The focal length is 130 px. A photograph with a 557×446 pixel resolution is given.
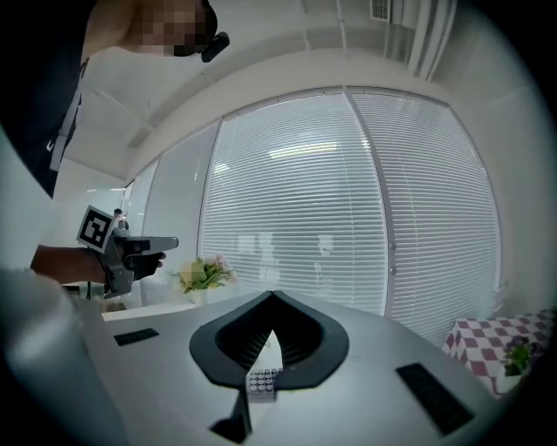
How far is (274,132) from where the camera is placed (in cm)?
76.4

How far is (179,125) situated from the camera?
1279 mm

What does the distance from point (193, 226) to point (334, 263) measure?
904mm

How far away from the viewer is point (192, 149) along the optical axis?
1022 mm

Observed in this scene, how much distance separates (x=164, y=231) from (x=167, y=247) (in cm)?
109.5

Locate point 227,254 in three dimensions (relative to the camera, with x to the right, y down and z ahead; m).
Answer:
(-0.286, 0.169, 0.714)

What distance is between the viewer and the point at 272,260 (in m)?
0.634

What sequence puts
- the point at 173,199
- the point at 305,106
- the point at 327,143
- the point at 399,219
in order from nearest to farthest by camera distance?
the point at 399,219 < the point at 327,143 < the point at 305,106 < the point at 173,199

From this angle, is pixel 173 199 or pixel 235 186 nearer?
pixel 235 186

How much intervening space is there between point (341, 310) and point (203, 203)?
1.025m

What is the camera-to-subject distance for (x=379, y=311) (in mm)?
445

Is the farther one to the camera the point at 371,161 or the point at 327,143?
the point at 327,143

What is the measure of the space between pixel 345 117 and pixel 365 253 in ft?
2.698

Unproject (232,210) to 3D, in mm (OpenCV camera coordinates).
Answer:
(-266, -88, 752)

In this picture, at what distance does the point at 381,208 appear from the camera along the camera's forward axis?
1.692 ft

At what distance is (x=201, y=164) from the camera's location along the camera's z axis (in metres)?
0.925

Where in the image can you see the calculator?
(262, 381)

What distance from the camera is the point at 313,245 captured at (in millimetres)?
590
